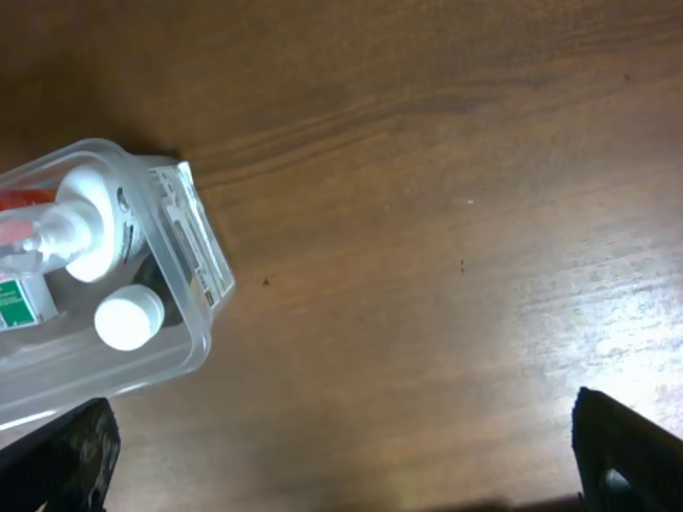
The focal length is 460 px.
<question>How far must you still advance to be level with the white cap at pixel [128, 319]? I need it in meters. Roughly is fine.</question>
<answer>0.12 m</answer>
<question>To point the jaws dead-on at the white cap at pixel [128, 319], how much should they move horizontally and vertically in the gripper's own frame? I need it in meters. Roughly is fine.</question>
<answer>Left by 0.10 m / down by 0.05 m</answer>
